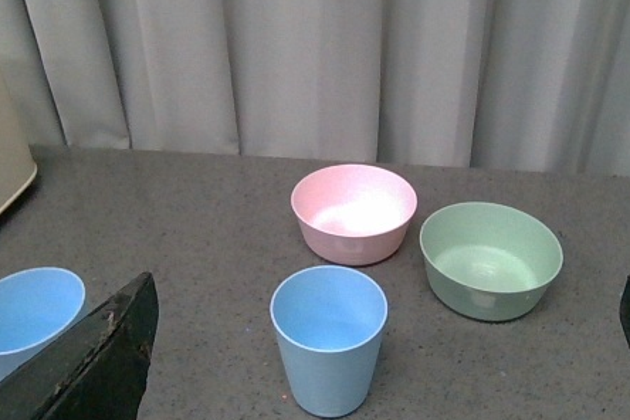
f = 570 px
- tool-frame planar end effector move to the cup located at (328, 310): Left: 1.1 cm, then down: 23.2 cm
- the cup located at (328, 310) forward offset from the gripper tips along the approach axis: 22.8 cm
